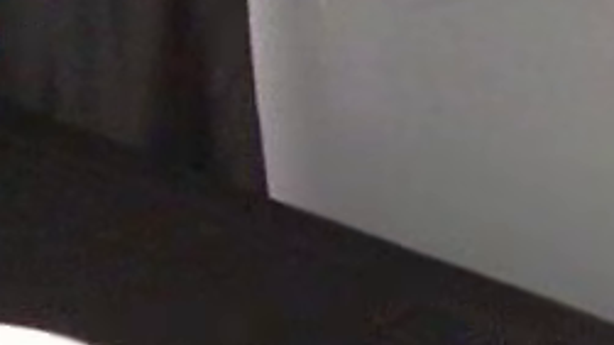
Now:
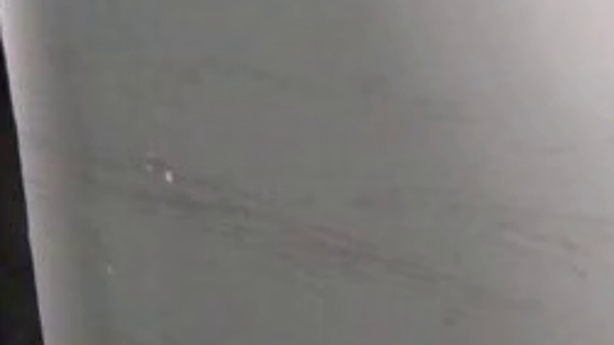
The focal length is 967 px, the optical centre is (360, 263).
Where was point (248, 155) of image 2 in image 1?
out of view
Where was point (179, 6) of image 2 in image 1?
out of view
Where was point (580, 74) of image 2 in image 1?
out of view
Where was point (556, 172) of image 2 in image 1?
out of view
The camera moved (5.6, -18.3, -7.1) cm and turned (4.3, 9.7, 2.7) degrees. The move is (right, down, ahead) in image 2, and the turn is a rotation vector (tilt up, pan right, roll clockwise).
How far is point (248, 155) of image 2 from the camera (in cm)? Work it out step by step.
In image 1: out of view, so can't triangulate
Estimated depth ≈ 85.2 cm
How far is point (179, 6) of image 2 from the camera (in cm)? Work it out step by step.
In image 1: out of view, so can't triangulate
Estimated depth ≈ 85.1 cm
